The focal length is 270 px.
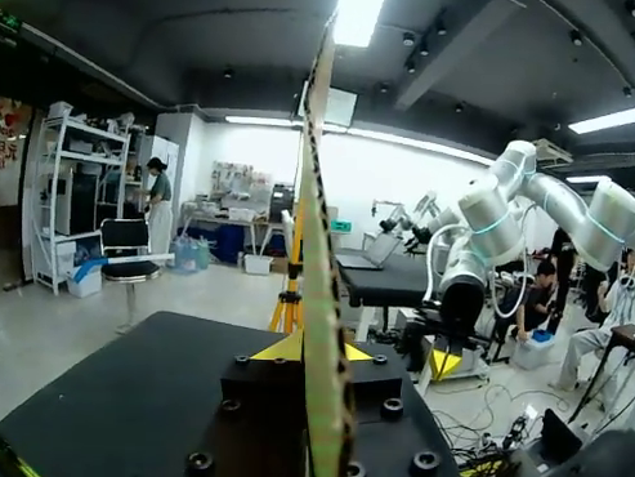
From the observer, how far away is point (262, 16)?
245.2cm

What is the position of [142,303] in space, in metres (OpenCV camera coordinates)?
(-1.707, 0.647, 2.213)

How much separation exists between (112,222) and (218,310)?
145.0 cm

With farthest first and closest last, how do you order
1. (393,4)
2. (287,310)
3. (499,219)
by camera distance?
(393,4) > (287,310) > (499,219)

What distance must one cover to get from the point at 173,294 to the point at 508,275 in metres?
3.238

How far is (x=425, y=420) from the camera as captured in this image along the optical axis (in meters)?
0.382

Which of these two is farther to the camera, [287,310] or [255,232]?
[255,232]

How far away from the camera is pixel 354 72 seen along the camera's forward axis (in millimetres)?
3783

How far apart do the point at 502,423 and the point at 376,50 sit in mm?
4199

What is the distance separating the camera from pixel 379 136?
469.7 centimetres

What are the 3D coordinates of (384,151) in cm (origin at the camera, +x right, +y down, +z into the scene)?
(123.4, -159.3, 472.0)

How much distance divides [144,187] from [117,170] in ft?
1.761

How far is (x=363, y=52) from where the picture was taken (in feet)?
10.249

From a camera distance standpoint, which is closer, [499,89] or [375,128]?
[499,89]

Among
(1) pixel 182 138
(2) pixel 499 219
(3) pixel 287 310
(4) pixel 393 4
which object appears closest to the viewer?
(2) pixel 499 219

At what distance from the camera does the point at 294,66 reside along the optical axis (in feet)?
12.407

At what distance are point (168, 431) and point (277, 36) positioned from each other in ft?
13.221

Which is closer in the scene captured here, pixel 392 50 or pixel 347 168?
pixel 392 50

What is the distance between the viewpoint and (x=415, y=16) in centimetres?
211.6

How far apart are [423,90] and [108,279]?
13.647 feet

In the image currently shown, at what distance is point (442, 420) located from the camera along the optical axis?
1219 mm

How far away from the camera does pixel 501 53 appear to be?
2.243 m

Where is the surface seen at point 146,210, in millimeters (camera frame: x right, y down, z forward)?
(-2433, -384, 3311)
